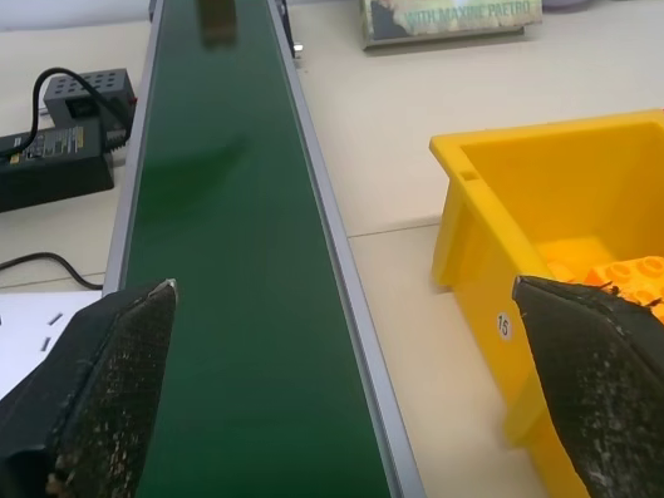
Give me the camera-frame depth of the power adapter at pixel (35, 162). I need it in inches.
12.6

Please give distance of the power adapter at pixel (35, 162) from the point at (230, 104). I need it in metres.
0.148

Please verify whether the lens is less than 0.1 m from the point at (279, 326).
No.

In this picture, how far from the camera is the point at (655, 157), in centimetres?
24.5

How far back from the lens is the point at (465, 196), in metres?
0.210

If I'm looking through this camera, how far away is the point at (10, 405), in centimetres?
5.9

